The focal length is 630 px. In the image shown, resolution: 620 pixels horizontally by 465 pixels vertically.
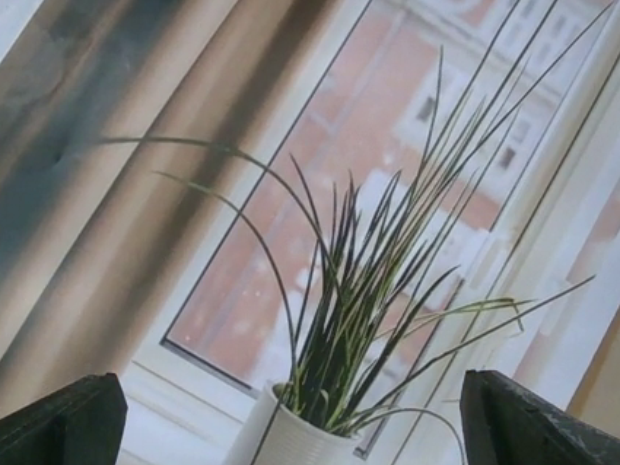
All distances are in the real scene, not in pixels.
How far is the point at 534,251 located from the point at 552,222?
1.6 centimetres

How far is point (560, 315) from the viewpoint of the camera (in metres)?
0.28

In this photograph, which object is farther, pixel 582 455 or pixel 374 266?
pixel 374 266

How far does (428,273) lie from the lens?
0.27m

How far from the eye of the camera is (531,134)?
11.29 inches

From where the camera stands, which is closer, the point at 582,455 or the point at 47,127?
the point at 582,455

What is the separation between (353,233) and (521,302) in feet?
0.27

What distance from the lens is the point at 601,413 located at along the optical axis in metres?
0.28

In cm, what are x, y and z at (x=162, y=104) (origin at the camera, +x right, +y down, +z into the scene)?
(-6.1, -5.3, 26.9)

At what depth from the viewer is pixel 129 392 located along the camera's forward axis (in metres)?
0.25

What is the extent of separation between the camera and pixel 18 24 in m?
0.27

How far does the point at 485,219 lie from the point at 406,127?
0.05 metres

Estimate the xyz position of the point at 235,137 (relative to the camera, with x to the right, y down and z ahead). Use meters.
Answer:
(-0.031, -0.040, 0.270)

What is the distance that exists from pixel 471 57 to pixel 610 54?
69mm

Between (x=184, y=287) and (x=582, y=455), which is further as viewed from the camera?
(x=184, y=287)

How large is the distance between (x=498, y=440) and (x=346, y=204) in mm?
162

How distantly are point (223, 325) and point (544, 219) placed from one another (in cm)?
15.1

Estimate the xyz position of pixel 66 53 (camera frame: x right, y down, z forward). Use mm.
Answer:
(-101, -74, 267)

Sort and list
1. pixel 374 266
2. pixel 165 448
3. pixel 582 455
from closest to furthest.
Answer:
1. pixel 582 455
2. pixel 165 448
3. pixel 374 266

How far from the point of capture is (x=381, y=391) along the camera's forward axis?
0.868ft

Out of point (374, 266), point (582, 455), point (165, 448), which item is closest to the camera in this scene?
point (582, 455)

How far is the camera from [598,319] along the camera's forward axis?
0.28 m

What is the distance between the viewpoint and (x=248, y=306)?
262 millimetres
